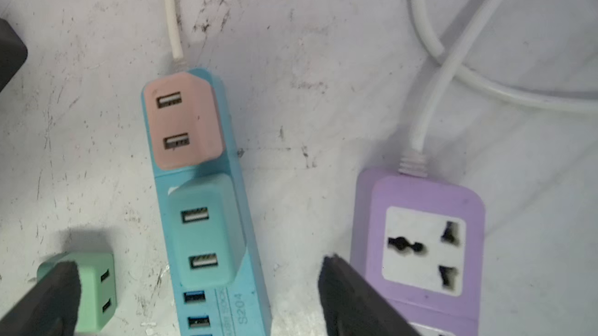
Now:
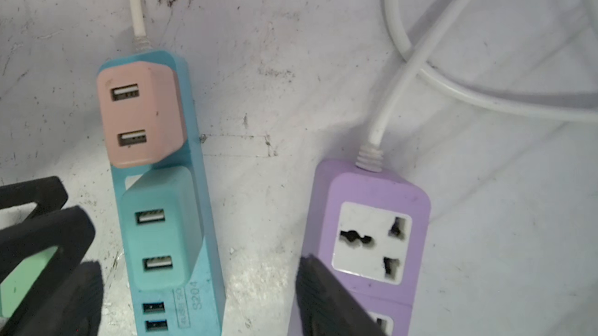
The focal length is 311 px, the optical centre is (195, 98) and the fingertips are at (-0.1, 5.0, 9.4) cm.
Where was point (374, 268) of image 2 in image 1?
[429, 277]
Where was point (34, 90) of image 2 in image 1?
[84, 115]
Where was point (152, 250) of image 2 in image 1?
[197, 248]
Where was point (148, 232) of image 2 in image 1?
[193, 231]
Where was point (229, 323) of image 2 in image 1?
out of view
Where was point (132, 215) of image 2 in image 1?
[177, 214]
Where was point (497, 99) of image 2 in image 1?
[547, 97]
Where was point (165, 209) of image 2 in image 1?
[208, 207]
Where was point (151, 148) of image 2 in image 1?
[193, 150]
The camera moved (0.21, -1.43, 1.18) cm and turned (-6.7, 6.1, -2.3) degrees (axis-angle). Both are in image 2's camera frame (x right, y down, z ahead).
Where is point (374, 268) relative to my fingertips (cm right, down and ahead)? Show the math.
Match in image 1: (429, 277)
Lens distortion: small
With the camera's turn undone = (429, 277) rotated by (6.7, -6.1, 2.3) degrees = (364, 229)
Disparity in y = 229 - 268 = -39 px
Pixels from centre = 229 - 98 = 131 px
Depth = (focal length * move down - pixels from centre * move ahead) / disparity = (311 * (-1.43) - 131 * 1.18) / (-39) = (-444.73 - 154.58) / (-39) = -599.31 / (-39) = 15.4 cm
Right of the camera ~ 8.9 cm
Down from the camera ~ 7.9 cm
Offset = (right, down, depth) - fingertips = (8.9, 7.9, 15.4) - (-0.1, 5.0, 9.4) = (9.0, 2.9, 6.0) cm
Is that point where the fingertips would close? no
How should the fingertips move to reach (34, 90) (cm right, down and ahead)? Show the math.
Match in image 1: (84, 115)
Lens distortion: small, but non-square pixels can throw off triangulation
Estimated depth ~ 22.1 cm
Right of the camera = (x - centre x) * depth / focal length = (34 - 195) * 22.1 / 311 = -11.4 cm
Down from the camera = (y - centre y) * depth / focal length = (90 - 98) * 22.1 / 311 = -0.6 cm
Offset = (right, down, depth) - fingertips = (-11.4, -0.6, 22.1) - (-0.1, 5.0, 9.4) = (-11.3, -5.6, 12.7) cm
Is that point where the fingertips would close? no
